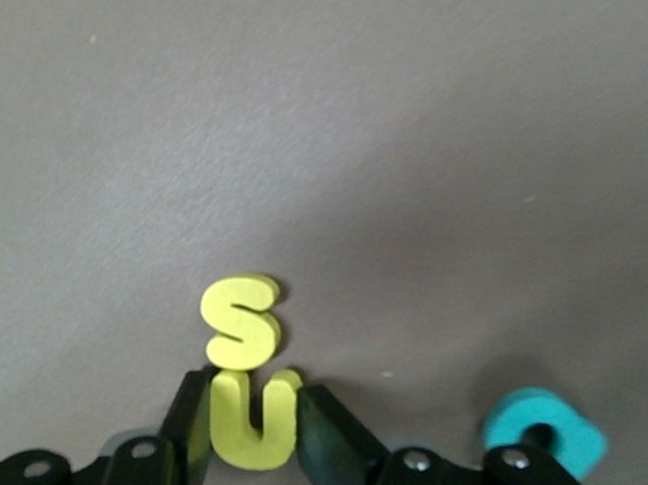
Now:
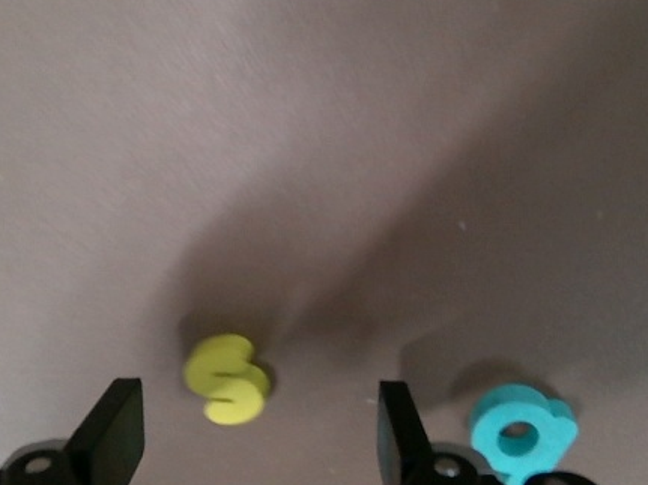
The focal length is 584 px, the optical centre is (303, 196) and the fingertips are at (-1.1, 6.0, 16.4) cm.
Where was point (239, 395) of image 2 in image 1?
[252, 335]
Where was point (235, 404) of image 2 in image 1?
[239, 345]
